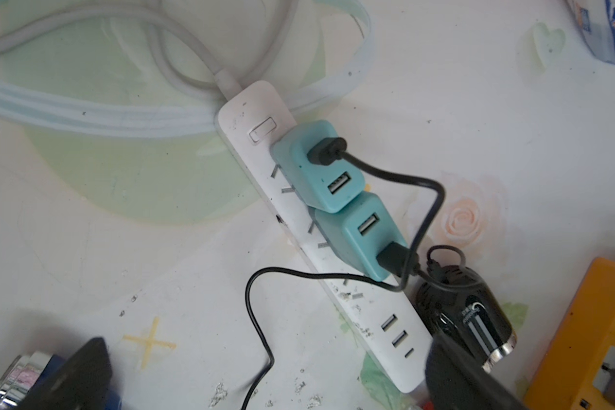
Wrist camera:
[request] gripper to the orange power strip located at (565, 399): go left or go right?
[reply] right
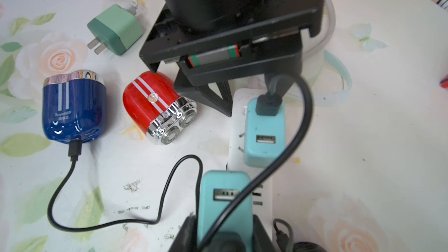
[request] gripper to the green charger located at (116, 30): go left or go right?
[reply] left
